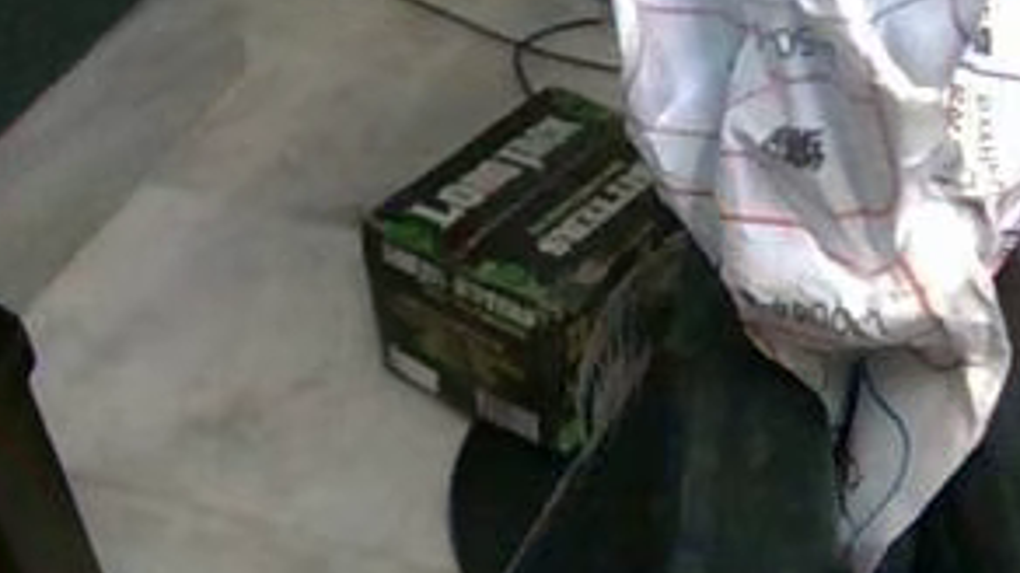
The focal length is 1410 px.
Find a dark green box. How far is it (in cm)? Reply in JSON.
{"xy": [497, 256], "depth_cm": 96.6}
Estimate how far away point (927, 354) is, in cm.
6.5
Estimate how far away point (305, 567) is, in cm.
94.9
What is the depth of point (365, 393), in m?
1.06
